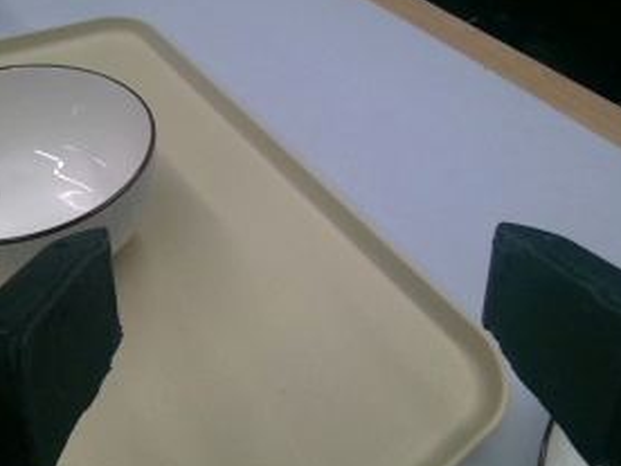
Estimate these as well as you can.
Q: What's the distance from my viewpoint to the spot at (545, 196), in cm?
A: 32.6 cm.
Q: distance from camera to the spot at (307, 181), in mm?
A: 286 mm.
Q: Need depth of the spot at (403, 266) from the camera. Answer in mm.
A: 253 mm.
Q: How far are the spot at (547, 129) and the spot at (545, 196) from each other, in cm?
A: 7.8 cm.
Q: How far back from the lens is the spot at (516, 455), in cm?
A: 21.4 cm.
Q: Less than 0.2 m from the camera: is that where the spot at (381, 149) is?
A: No.
